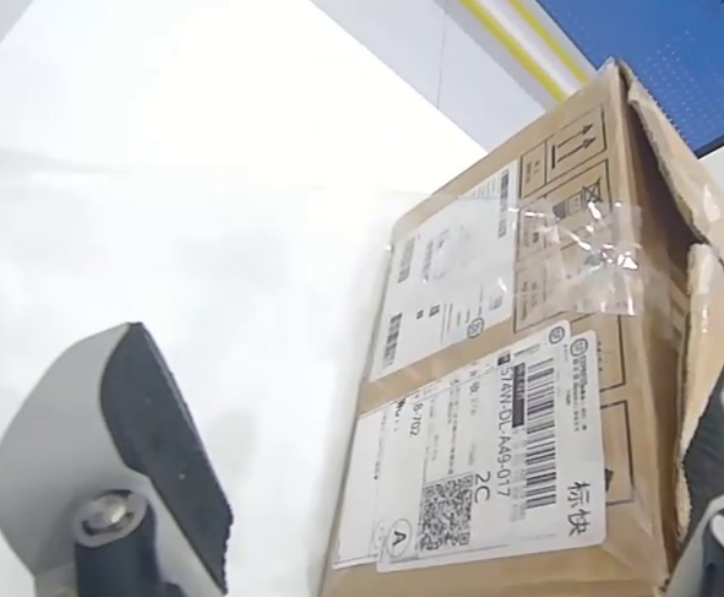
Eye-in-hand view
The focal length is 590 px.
<question>Depth-wise, which is further back, point (320, 5) or point (136, 439)?</question>
<answer>Point (320, 5).</answer>
<question>Tell me the distance from the camera to point (293, 183). A rough figure will do.</question>
<answer>0.34 m.</answer>
<question>What's the depth to point (566, 396)? A rough figure will do.</question>
<answer>0.19 m.</answer>
